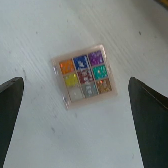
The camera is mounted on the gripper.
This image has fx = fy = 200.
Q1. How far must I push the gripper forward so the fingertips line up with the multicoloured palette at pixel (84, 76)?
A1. 2.7 inches.

